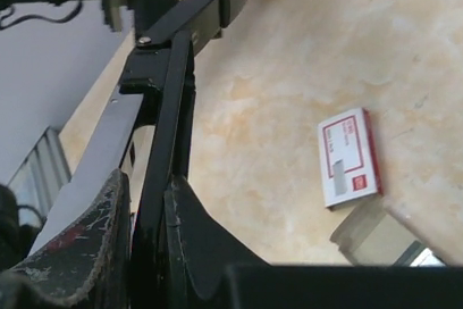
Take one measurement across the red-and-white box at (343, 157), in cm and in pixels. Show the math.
Real span ~ 4.0 cm
Opposite edges: (320, 162), (375, 152)
Span in pixels = sqrt((375 - 320)**2 + (162 - 152)**2) = 56 px
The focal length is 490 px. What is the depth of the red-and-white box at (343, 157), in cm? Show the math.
Depth = focal length * real span / span in pixels = 490 * 4.0 / 56 = 35.0 cm
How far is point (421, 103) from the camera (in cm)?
33.4
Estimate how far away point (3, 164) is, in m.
0.85
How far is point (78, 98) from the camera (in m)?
0.84
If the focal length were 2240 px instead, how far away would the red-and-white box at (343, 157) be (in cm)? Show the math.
Depth = focal length * real span / span in pixels = 2240 * 4.0 / 56 = 160.0 cm
